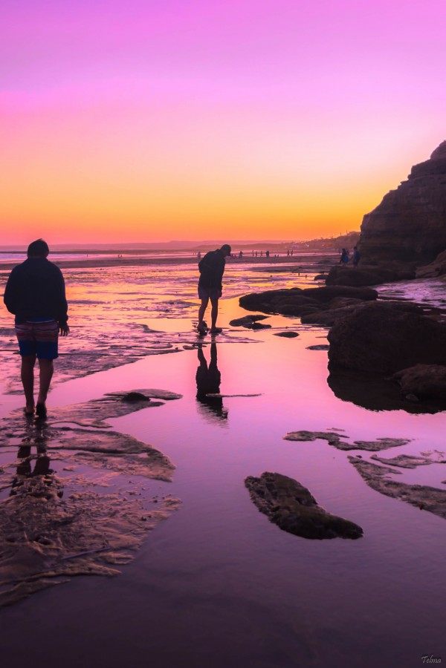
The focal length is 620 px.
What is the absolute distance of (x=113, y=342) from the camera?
39.5 feet

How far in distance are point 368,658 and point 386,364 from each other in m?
7.31

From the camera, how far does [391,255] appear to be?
44531mm

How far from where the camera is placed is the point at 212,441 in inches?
224

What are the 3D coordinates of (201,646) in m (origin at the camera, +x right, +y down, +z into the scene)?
(-0.09, 1.36, 2.70)

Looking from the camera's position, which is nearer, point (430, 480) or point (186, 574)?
point (186, 574)

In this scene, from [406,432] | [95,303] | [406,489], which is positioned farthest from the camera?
[95,303]

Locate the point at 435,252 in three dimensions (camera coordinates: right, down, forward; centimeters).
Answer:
(1434, -548, 4188)

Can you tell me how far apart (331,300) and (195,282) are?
17.2 m

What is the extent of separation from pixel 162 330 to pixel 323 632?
11414mm

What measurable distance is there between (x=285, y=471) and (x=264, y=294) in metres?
16.2

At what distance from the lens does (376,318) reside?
1018 cm

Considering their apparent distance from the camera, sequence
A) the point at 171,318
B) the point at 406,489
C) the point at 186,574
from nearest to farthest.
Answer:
1. the point at 186,574
2. the point at 406,489
3. the point at 171,318

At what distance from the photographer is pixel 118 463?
505 cm

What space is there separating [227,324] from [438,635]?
12.7m

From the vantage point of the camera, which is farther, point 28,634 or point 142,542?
point 142,542

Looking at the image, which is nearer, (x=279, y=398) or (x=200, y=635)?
(x=200, y=635)

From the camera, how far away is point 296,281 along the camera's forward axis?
34250 mm

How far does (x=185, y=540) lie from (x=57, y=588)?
80 cm

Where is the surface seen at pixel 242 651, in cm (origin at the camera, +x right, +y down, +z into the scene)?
(8, 136, 267)

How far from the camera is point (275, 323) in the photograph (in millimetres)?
15539

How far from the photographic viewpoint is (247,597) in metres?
3.05

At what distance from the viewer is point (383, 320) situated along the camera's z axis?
10109mm
